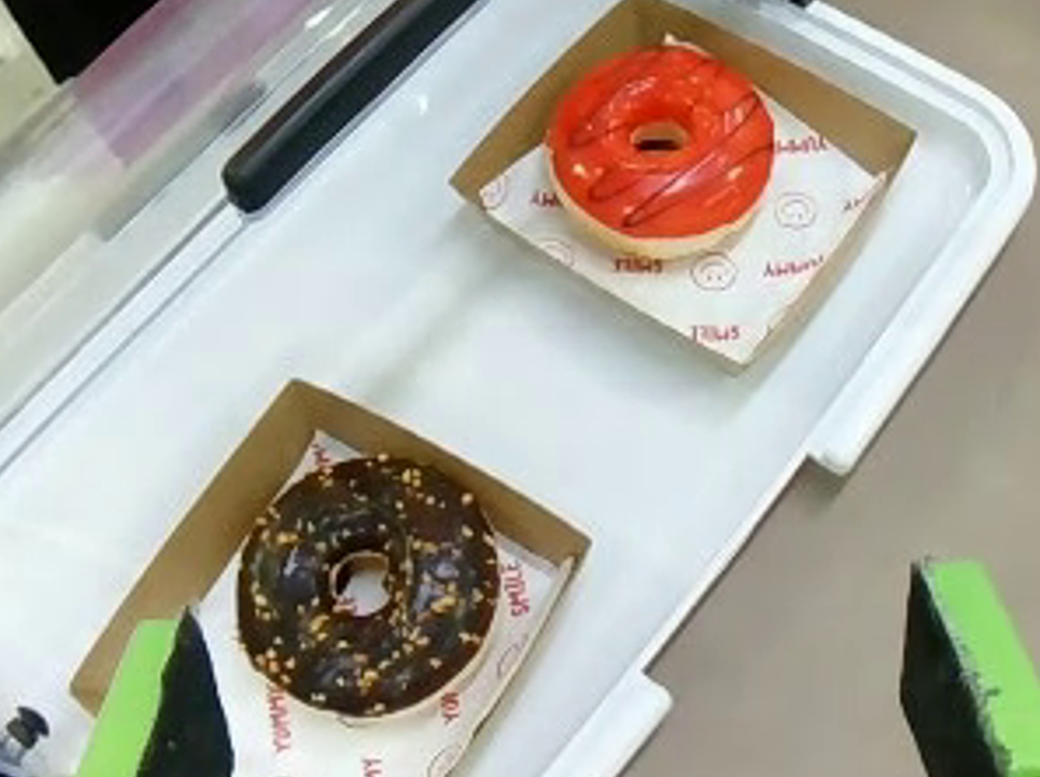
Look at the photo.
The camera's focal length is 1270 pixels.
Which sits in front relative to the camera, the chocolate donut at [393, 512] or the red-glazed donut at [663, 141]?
The chocolate donut.
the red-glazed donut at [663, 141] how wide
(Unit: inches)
3.5 in.
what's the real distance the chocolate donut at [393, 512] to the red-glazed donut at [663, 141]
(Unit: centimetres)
18.8 cm.
